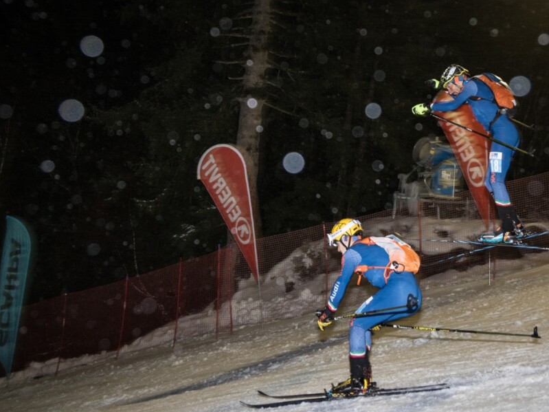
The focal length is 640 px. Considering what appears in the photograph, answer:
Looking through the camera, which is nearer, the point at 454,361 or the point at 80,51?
the point at 454,361

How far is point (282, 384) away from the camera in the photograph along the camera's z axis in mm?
8815

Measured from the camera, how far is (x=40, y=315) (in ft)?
55.8

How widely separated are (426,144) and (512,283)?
336 inches

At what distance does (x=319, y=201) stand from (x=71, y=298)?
35.1 ft

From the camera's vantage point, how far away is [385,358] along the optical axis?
9.00 metres

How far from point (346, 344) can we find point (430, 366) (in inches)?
112

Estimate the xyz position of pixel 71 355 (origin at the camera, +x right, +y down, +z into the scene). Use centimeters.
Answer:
(-536, 395, 1687)

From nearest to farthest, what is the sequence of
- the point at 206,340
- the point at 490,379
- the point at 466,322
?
1. the point at 490,379
2. the point at 466,322
3. the point at 206,340

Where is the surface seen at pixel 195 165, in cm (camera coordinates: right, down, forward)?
(-255, -131, 2070)

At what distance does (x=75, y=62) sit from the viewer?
1480 inches

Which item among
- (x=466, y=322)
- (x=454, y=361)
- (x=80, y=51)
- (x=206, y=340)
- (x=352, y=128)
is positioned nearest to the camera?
(x=454, y=361)

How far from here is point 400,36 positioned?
77.9 ft

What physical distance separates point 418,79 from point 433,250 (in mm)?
9280

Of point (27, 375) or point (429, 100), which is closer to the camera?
point (27, 375)

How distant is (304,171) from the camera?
26139 millimetres

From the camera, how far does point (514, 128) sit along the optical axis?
826cm

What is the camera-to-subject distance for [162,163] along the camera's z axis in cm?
1995

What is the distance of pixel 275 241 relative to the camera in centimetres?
1564

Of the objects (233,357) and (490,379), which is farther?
(233,357)

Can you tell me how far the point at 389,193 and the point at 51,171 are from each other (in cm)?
2136

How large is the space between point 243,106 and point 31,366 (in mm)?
9035

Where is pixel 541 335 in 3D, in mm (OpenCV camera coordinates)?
(3475, 1684, 8347)
